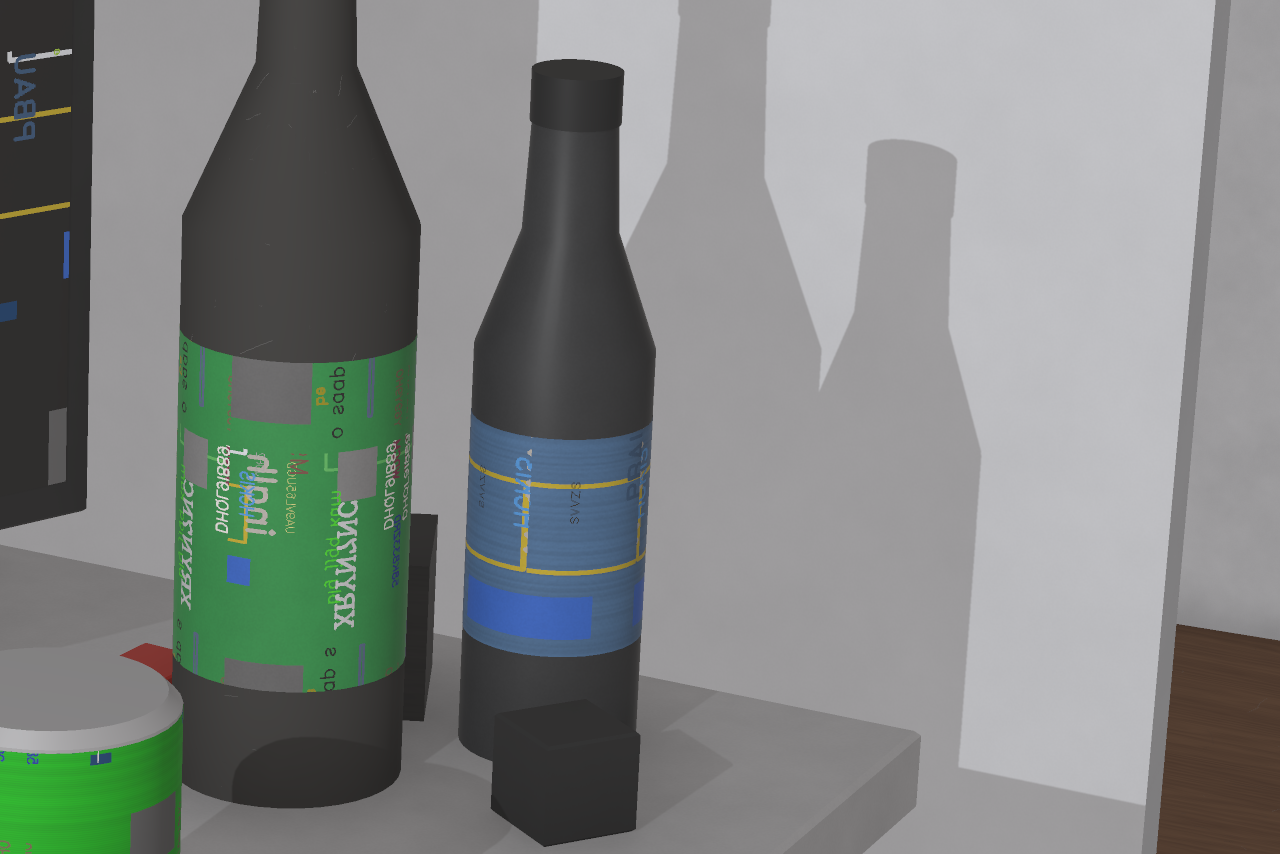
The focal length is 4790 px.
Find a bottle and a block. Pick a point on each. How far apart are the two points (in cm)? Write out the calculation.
Bottle: at (559, 431), depth ≈ 155.3 cm
Block: at (565, 772), depth ≈ 151.9 cm
Difference across the image ≈ 10.8 cm
Depth difference = 155.3 − 151.9 = 3.4 cm
Distance = √(difference across the image² + depth difference²) = √(10.8² + 3.4²) = 11.3 cm
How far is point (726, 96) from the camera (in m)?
1.875
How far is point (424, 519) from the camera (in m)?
1.656
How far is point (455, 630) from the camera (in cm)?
198.8
